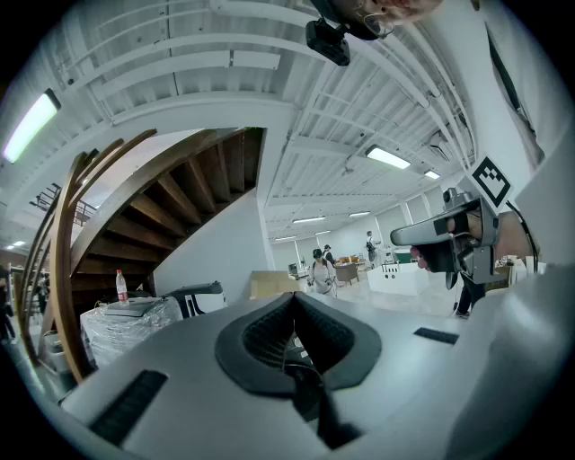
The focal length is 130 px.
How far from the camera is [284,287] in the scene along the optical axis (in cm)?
146.3

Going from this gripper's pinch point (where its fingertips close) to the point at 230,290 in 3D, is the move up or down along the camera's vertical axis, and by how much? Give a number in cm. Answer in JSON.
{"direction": "down", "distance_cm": 83.9}

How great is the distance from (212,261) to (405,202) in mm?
6644

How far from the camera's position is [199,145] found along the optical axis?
31.20 inches

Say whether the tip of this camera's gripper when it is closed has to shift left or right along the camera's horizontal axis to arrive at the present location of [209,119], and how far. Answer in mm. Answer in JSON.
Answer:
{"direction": "left", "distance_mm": 616}

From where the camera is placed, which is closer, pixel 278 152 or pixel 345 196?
pixel 278 152

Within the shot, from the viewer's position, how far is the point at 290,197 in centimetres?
309.0

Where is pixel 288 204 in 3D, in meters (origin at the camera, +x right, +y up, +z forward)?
(-0.021, 0.540, 3.048)

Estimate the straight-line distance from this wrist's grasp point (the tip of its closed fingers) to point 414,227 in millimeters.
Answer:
148

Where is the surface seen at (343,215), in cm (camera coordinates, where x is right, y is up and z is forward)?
(222.2, 53.1, 534.5)

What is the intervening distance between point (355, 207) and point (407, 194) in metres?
2.323

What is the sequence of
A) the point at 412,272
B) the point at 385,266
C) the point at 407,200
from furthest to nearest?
the point at 407,200, the point at 385,266, the point at 412,272

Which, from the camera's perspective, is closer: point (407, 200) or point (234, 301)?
point (234, 301)

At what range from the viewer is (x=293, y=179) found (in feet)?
7.945

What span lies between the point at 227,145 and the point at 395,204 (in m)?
6.306

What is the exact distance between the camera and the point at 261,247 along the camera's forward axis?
6.803 ft

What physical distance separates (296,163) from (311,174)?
48.1cm

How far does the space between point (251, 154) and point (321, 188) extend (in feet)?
6.267

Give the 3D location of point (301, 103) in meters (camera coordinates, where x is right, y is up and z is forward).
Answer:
(0.093, 0.995, 0.853)

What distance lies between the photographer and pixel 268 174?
1.731 meters

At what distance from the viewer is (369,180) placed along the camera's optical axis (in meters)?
2.950

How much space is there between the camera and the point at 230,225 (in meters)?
1.948

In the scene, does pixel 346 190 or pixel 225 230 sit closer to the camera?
pixel 225 230

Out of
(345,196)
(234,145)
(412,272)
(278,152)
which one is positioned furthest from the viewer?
(345,196)

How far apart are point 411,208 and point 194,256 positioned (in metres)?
6.875

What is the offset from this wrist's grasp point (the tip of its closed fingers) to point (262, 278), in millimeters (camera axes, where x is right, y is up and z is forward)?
(-388, -666, 1706)

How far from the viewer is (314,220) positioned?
4.619 m
